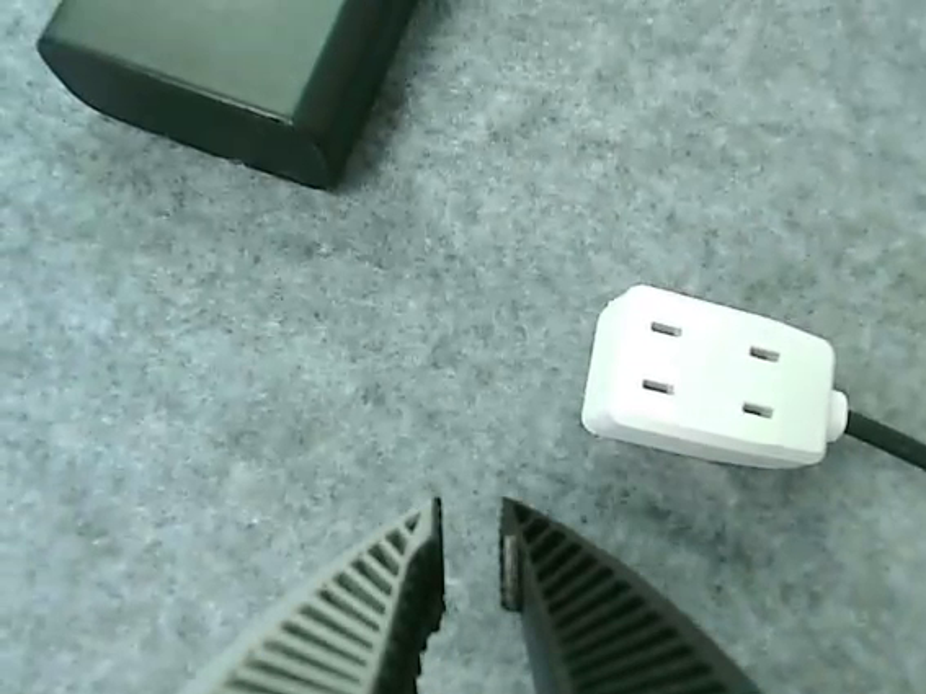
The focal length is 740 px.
To tow the outlet socket toward the nearer side edge of the picture, do you pull it left?

No

Is it false that the outlet socket sits left of the photo's centre?

Yes

